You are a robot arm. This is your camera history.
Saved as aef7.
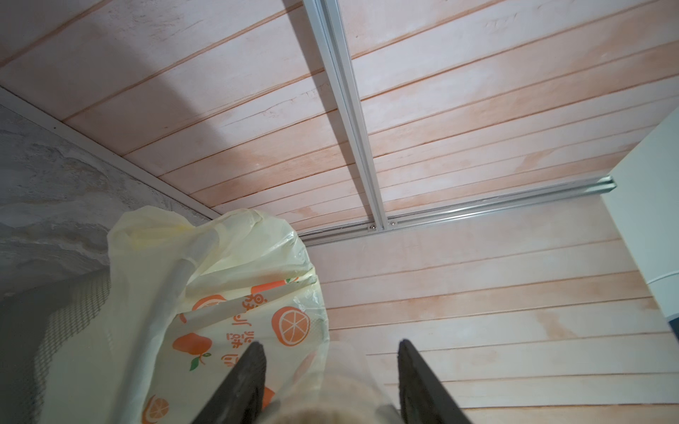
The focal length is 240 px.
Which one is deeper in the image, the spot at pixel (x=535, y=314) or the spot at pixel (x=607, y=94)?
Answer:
The spot at pixel (x=535, y=314)
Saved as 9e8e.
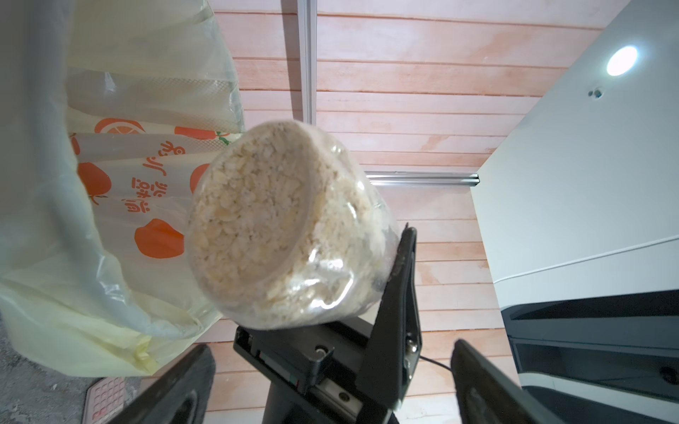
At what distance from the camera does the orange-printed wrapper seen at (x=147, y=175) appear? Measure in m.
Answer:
About 0.289 m
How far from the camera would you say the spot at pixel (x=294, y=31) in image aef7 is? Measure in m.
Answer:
About 0.276 m
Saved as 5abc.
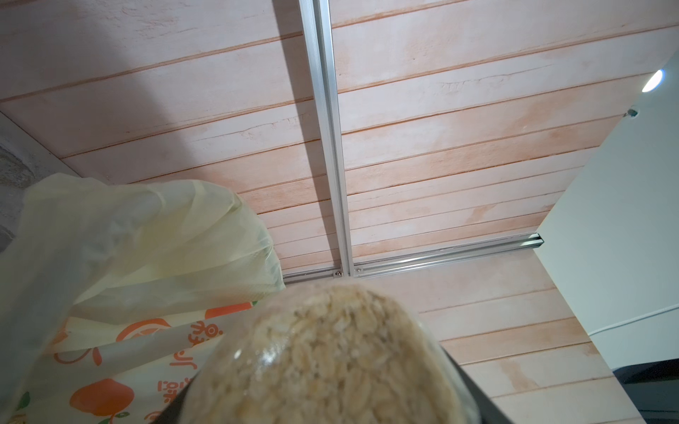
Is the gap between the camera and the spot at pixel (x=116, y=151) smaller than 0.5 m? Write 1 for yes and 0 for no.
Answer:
1
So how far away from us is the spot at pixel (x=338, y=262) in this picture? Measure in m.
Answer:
About 0.695 m
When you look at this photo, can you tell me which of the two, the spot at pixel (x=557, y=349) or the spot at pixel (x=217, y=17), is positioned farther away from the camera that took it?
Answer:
The spot at pixel (x=557, y=349)
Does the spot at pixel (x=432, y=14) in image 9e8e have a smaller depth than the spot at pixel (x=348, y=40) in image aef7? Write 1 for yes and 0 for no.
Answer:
0
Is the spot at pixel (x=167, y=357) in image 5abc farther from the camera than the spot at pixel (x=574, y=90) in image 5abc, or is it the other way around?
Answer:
The spot at pixel (x=574, y=90) in image 5abc
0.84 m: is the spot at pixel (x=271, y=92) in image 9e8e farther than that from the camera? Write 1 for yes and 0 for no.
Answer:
0
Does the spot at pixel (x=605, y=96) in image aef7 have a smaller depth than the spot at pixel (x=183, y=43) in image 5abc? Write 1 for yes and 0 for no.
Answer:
0
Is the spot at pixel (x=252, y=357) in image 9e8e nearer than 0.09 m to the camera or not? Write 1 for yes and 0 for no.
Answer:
0
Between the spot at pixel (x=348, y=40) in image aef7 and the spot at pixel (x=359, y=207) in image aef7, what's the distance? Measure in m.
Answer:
About 0.418 m
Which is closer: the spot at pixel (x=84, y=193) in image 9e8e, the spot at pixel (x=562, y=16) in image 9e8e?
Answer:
The spot at pixel (x=84, y=193) in image 9e8e
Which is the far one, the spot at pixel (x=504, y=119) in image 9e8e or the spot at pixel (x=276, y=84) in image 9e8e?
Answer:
The spot at pixel (x=504, y=119) in image 9e8e
